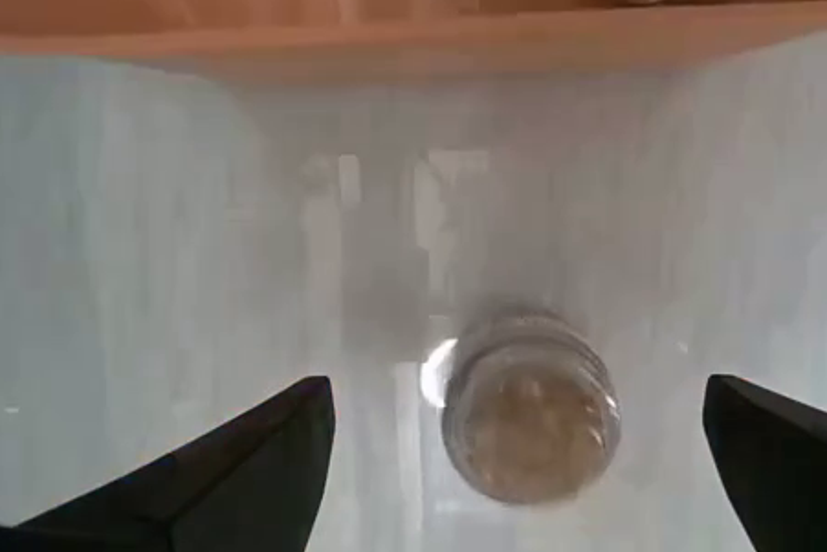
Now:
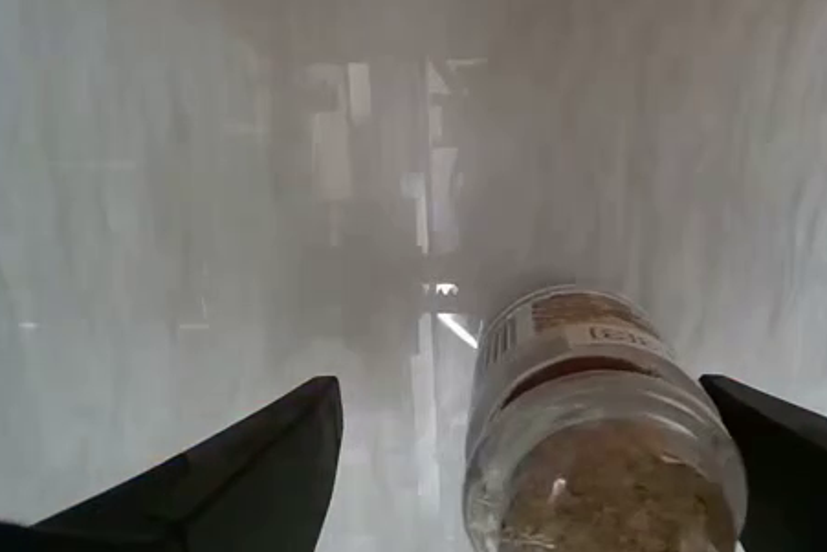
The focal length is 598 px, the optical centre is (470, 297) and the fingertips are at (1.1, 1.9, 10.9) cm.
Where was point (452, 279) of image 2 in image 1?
[441, 312]
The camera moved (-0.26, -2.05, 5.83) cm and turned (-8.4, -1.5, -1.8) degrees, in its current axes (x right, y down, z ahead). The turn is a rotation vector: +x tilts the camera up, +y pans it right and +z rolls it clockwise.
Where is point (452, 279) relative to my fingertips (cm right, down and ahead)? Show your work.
Same point in image 1: (441, 312)
Lens distortion: small
Corrected for the turn = (441, 312) rotated by (8.4, 1.5, 1.8) degrees = (457, 223)
Disparity in y = 223 − 279 = -56 px
Pixels from centre = 223 − 297 = -74 px
Depth = (focal length × move down − pixels from centre × move ahead) ÷ disparity = (598 × (-2.05) − (-74) × 5.83) ÷ (-56) = (-1225.9 − (-431.42)) ÷ (-56) = -794.48 ÷ (-56) = 14.2 cm
Right of the camera = (x − centre x) × depth ÷ focal length = (452 − 470) × 14.2 ÷ 598 = -0.4 cm
Down from the camera = (y − centre y) × depth ÷ focal length = (279 − 297) × 14.2 ÷ 598 = -0.4 cm
From the fingertips = (right, down, depth) − fingertips = (-0.4, -0.4, 14.2) − (1.1, 1.9, 10.9) = (-1.5, -2.3, 3.3) cm
Would closing now pinch that exact spot? no
